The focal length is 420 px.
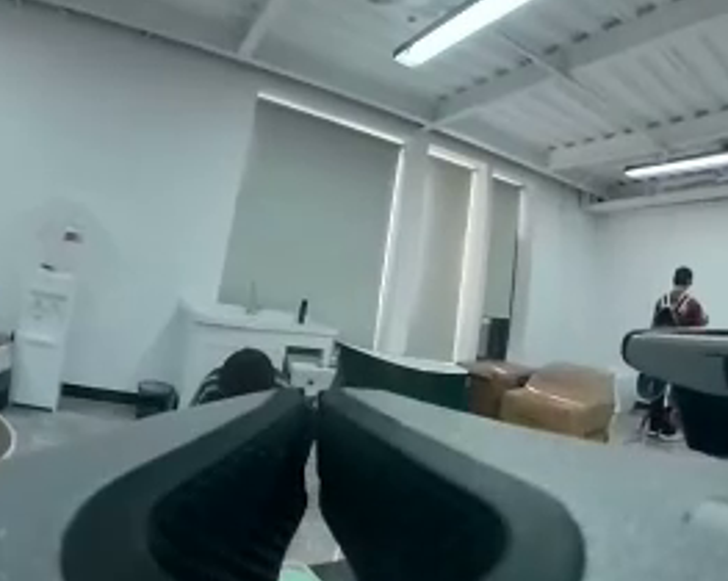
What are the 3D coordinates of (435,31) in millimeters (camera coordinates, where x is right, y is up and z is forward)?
(436, 1414, 2028)

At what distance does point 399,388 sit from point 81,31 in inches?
141.13

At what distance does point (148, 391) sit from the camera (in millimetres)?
2470

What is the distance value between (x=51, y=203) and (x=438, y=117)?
332.7 centimetres

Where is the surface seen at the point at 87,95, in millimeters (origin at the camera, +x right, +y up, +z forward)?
(-1987, 1322, 2372)

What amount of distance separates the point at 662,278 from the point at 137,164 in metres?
5.93

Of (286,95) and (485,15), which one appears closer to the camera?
(485,15)

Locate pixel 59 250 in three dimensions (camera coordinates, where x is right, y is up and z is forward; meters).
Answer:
(-1.887, 0.169, 2.221)

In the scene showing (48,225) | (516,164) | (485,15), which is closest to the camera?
(485,15)

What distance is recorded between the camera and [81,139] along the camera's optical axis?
2.40 metres

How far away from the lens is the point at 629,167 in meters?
4.00

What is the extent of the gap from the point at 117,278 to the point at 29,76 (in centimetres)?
162.0

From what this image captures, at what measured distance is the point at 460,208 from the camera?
14.648ft

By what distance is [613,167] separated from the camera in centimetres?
468.1

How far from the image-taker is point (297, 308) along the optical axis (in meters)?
3.50

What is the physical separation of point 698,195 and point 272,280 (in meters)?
4.90

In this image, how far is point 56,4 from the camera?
198.6 centimetres

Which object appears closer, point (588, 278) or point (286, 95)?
point (286, 95)

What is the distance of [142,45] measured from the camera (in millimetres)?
2509

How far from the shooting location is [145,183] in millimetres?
2682

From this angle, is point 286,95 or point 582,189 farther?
point 582,189

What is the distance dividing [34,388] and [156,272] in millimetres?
1124

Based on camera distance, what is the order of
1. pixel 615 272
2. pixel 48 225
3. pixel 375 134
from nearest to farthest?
pixel 48 225 < pixel 375 134 < pixel 615 272
